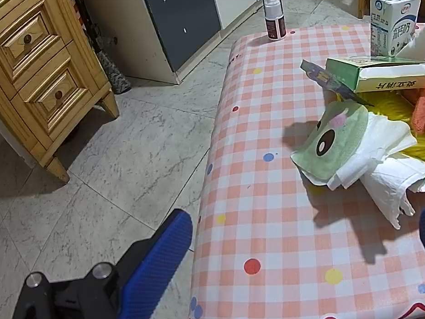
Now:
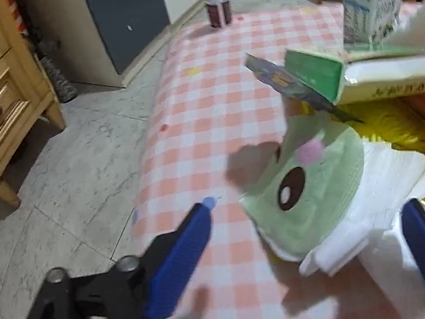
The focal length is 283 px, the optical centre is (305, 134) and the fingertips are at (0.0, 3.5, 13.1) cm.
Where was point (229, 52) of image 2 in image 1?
[284, 58]
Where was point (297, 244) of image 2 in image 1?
[326, 174]
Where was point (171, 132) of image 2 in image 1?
[241, 112]
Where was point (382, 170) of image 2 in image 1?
[379, 130]
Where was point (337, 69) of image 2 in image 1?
[357, 71]
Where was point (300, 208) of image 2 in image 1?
[330, 153]
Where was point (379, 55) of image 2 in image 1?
[386, 66]
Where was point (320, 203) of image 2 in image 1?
[342, 149]
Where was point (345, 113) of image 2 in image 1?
[363, 100]
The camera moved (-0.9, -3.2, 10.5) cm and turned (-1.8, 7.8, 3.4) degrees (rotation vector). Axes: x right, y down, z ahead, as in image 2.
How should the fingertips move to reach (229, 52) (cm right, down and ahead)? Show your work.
Match in image 1: (284, 58)
Lens distortion: too large to triangulate
Depth ≈ 32.5 cm
Right of the camera ≈ -9.2 cm
Down from the camera ≈ -10.0 cm
Offset = (right, down, depth) - fingertips = (-9.2, -10.0, 32.5) - (0.0, 3.5, 13.1) = (-9.2, -13.5, 19.4) cm
Between the fingers? no
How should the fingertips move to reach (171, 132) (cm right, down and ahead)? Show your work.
Match in image 1: (241, 112)
Lens distortion: too large to triangulate
Depth ≈ 24.6 cm
Right of the camera ≈ -12.7 cm
Down from the camera ≈ -0.2 cm
Offset = (right, down, depth) - fingertips = (-12.7, -0.2, 24.6) - (0.0, 3.5, 13.1) = (-12.7, -3.7, 11.5) cm
Between the fingers? no
